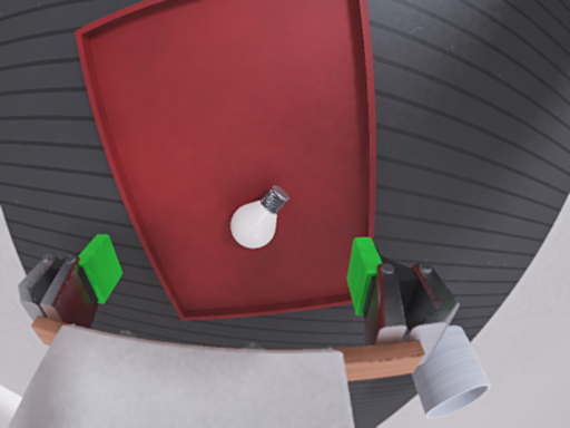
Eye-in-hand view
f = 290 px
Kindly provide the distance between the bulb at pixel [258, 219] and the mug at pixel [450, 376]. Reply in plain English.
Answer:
It comes to 24.7 centimeters.
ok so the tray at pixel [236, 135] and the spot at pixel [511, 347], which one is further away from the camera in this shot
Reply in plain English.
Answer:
It would be the spot at pixel [511, 347].
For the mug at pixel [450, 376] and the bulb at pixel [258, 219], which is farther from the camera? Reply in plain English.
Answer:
Probably the mug.
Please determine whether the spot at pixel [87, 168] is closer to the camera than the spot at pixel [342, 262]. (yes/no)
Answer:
yes
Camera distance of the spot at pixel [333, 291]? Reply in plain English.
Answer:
Its depth is about 21.8 centimeters.
